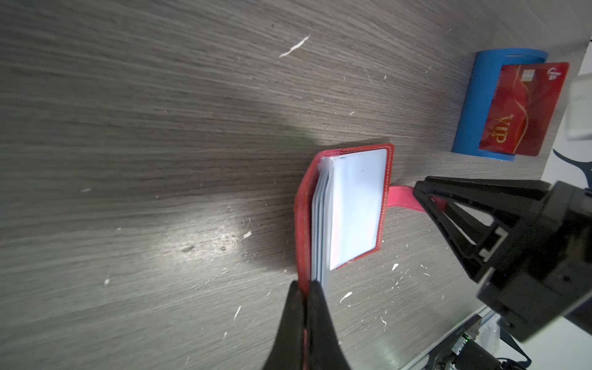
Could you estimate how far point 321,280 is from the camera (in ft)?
0.295

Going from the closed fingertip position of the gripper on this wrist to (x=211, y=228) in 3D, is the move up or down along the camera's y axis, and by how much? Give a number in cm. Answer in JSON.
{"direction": "up", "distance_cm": 2.3}

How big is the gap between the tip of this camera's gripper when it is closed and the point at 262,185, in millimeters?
65

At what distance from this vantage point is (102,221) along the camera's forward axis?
0.316 feet

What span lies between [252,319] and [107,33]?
173 mm

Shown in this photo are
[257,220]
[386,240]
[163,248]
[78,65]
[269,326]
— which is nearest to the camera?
[78,65]

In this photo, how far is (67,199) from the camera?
89mm

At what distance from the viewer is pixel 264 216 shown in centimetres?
13.9

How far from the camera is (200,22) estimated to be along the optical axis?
0.098 meters

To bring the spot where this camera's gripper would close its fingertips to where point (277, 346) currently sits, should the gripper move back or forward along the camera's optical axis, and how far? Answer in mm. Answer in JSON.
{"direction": "back", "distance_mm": 34}

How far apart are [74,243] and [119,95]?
0.066 meters

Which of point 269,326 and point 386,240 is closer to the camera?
point 269,326

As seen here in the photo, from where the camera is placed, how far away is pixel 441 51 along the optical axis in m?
0.192

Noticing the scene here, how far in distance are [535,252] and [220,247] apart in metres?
0.190

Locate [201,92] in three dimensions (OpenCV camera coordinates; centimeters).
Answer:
(-4.9, -4.1, 10.4)

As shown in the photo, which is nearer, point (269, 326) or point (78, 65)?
point (78, 65)

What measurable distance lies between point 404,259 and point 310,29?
0.242 meters

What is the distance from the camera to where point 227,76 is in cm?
10.8

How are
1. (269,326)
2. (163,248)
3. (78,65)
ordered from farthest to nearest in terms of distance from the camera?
1. (269,326)
2. (163,248)
3. (78,65)

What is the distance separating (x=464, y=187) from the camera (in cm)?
14.8

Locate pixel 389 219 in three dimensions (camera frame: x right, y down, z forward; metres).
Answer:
(0.094, 0.038, 0.212)

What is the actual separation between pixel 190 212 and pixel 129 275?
0.041 m

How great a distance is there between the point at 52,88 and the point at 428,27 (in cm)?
24.2

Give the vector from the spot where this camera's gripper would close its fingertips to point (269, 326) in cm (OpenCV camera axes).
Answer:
(-2.3, 5.8, 6.8)

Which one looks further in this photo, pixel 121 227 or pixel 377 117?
pixel 377 117

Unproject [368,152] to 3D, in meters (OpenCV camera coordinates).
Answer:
(0.056, -0.020, 0.166)

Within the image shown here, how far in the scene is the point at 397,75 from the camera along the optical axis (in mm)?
169
